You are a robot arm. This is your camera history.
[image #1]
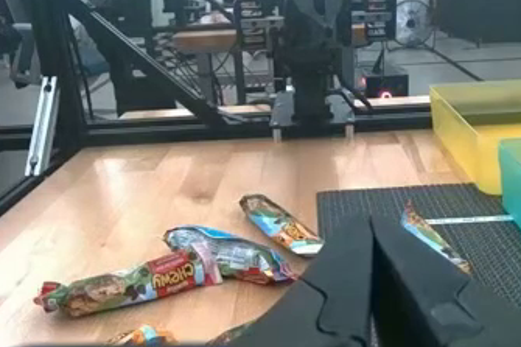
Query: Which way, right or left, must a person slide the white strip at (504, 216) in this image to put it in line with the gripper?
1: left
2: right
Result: 1: left
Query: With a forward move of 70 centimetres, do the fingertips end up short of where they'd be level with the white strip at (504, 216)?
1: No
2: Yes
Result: 1: No
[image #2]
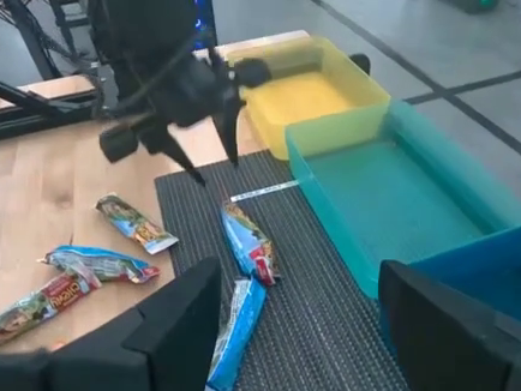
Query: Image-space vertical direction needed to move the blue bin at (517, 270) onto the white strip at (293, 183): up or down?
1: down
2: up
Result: 2: up
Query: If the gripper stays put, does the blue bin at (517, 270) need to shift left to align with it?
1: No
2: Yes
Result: 2: Yes
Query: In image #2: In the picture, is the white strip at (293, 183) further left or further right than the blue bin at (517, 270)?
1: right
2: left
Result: 2: left
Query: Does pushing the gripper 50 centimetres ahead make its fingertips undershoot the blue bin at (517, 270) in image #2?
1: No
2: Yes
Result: 1: No
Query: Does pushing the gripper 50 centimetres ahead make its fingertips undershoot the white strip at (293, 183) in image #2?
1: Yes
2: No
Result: 2: No
